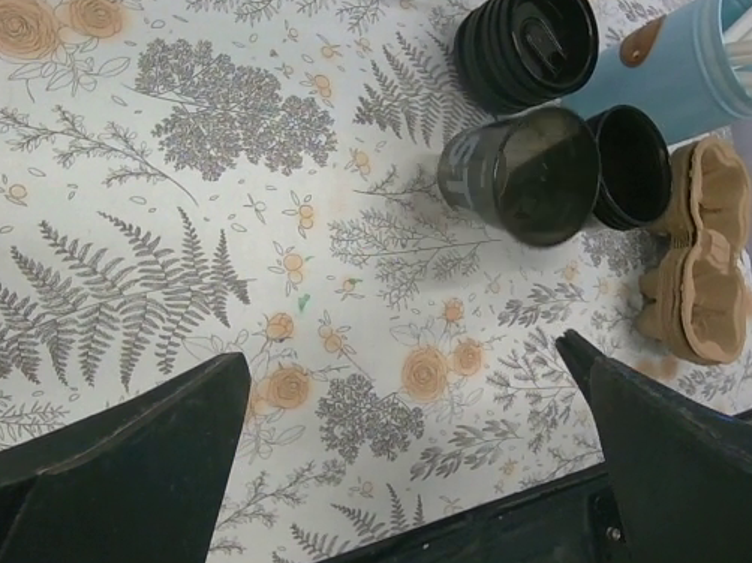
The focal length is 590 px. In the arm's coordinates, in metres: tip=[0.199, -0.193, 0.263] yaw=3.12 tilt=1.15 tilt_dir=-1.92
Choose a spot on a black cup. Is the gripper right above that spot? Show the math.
Black cup: at (526, 48)
Where the gripper would land: (182, 385)
Gap right in the image ≈ 0.210 m
Gap up in the image ≈ 0.252 m
Image right, in the arm's axes = (cos(yaw), sin(yaw)) = (cos(3.12), sin(3.12)) = (-1.000, 0.022)
Image up, in the arm's axes = (-sin(yaw), cos(yaw)) = (-0.022, -1.000)
Move = gap right × image right + gap up × image up = 0.210 × (-1.000, 0.022) + 0.252 × (-0.022, -1.000) = (-0.216, -0.247) m
Goal = tip + move = (0.199, -0.193) + (-0.216, -0.247) = (-0.017, -0.440) m
Length of the move = √((-0.216)² + (-0.247)²) = 0.328 m
Lined up (within 0.02 m)? 0.328 ≥ 0.02, so no
